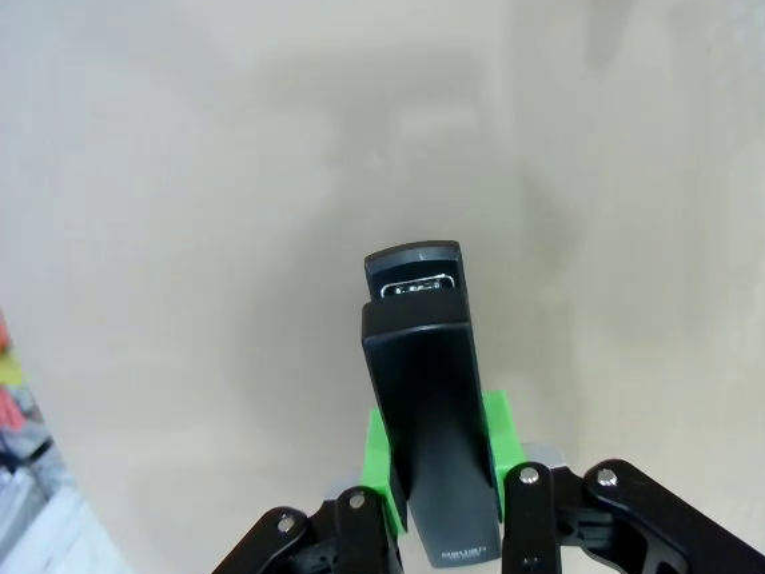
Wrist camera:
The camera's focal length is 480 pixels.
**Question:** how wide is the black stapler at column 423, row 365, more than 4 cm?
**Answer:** no

